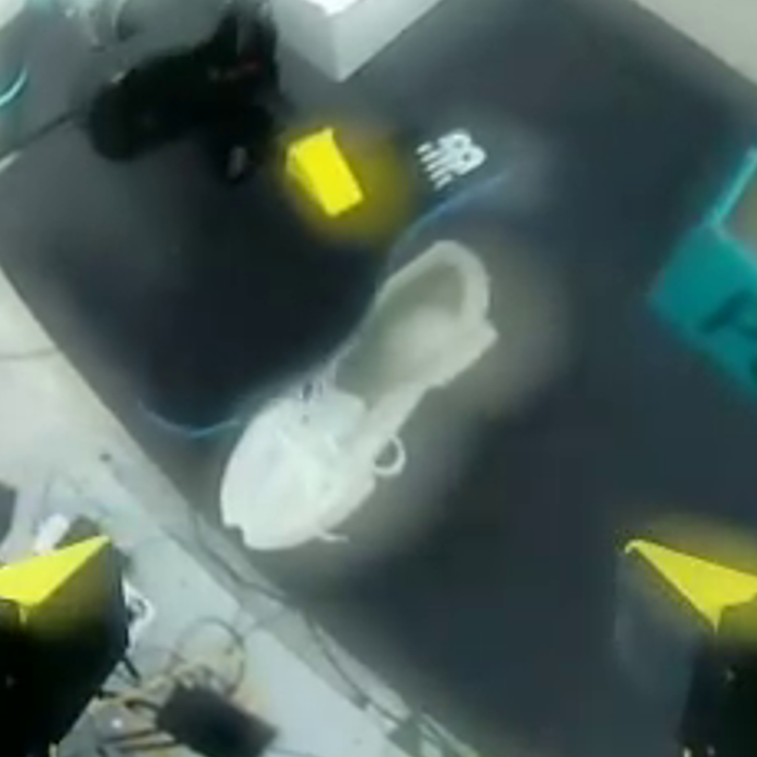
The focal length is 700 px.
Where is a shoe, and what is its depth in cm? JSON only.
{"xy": [311, 459], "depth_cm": 49.3}
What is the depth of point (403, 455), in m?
0.574
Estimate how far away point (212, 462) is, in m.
0.579
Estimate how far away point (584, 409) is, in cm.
57.8
